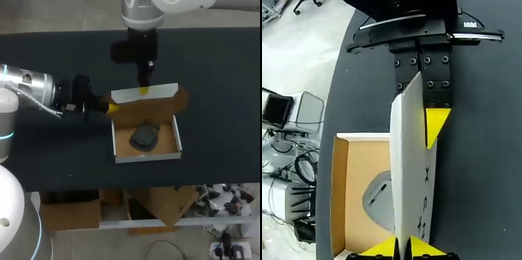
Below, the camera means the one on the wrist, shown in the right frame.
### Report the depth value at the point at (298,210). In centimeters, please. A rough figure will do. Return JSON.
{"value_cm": 93}

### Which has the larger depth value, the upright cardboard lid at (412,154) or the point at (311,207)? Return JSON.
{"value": "point at (311,207)"}

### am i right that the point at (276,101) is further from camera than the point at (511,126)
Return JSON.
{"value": true}

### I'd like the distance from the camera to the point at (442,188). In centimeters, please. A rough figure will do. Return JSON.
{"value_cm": 24}

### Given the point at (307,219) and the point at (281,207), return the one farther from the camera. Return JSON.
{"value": "point at (307,219)"}

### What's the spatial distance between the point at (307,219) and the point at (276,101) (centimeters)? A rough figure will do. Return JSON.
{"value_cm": 79}

